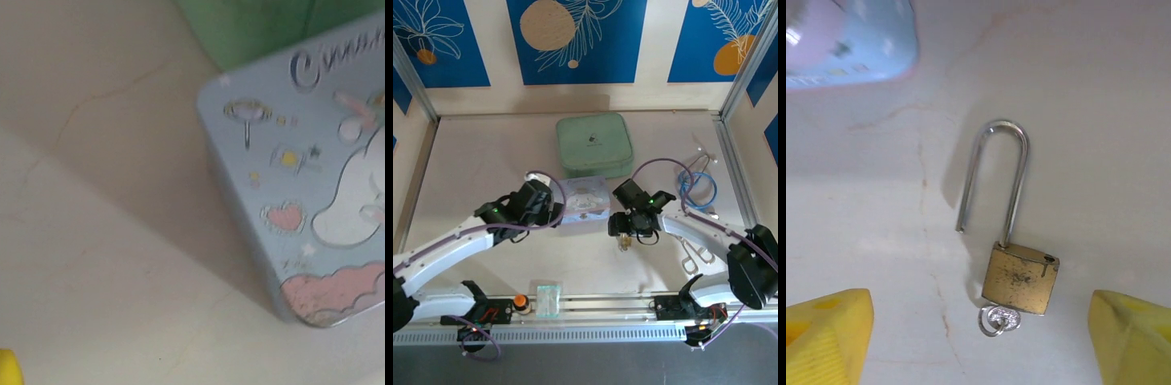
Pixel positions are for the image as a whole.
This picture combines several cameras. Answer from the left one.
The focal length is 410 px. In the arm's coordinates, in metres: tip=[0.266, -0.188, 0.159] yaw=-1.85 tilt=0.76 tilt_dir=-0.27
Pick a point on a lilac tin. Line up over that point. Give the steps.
Lilac tin: at (379, 168)
Where the gripper would land: (224, 356)
Offset right in the picture ≈ 0.071 m
Offset up in the picture ≈ 0.082 m
Picture right, in the arm's axes = (cos(yaw), sin(yaw)) = (cos(-1.85), sin(-1.85)) = (-0.276, -0.961)
Picture up, in the arm's axes = (-sin(yaw), cos(yaw)) = (0.961, -0.276)
Move = offset right × picture right + offset up × picture up = 0.071 × (-0.276, -0.961) + 0.082 × (0.961, -0.276) = (0.059, -0.091) m
Goal = tip + move = (0.266, -0.188) + (0.059, -0.091) = (0.325, -0.279) m
Distance to move = √(0.059² + (-0.091)²) = 0.108 m
Lined up already (within 0.02 m)? 0.108 ≥ 0.02, so no
